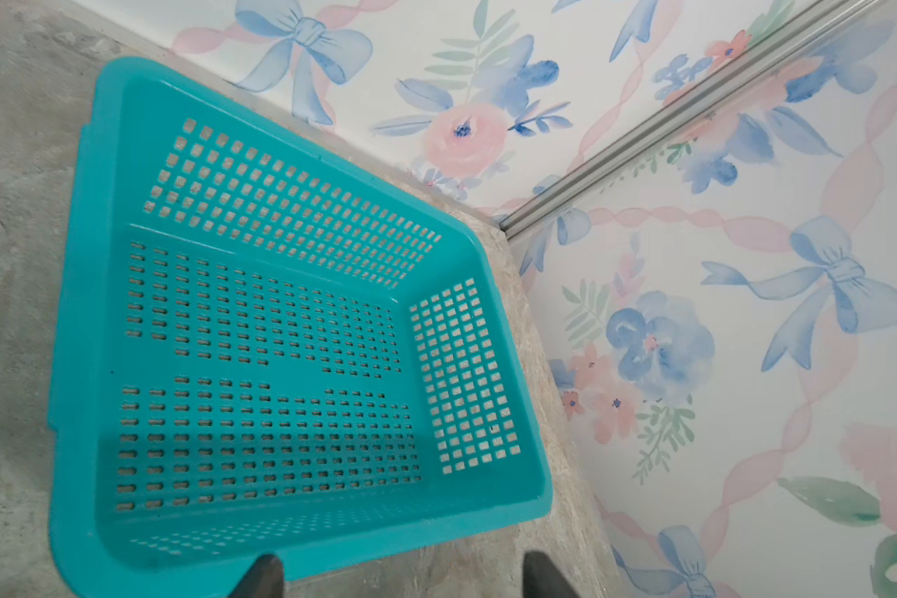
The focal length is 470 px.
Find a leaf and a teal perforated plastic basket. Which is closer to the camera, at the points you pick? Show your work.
Leaf: pixel (837, 498), depth ≈ 53.7 cm
Teal perforated plastic basket: pixel (291, 405), depth ≈ 36.4 cm
Compare the depths: 36.4 < 53.7
Closer: teal perforated plastic basket
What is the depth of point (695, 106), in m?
0.671
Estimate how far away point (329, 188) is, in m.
0.365
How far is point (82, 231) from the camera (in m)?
0.203
